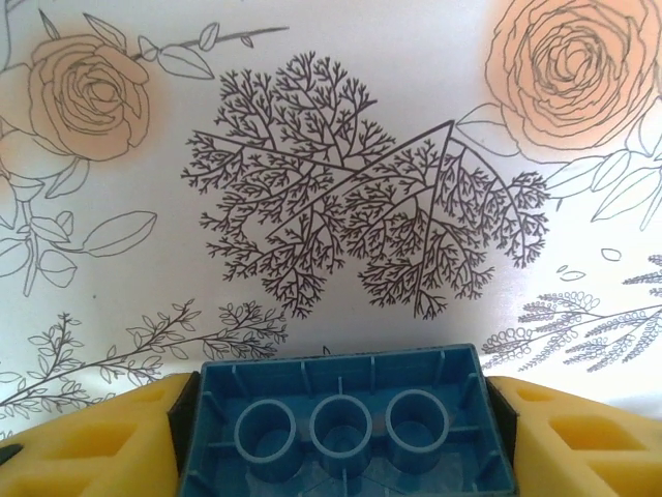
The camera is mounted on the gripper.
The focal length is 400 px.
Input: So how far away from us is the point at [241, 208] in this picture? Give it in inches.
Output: 4 in.
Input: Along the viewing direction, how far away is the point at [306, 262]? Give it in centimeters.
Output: 10 cm.
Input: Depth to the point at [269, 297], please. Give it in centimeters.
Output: 10 cm.
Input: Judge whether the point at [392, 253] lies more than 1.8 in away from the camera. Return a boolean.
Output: True
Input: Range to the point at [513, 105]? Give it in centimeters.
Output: 9 cm.
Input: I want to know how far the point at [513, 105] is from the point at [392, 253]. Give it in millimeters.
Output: 43 mm.
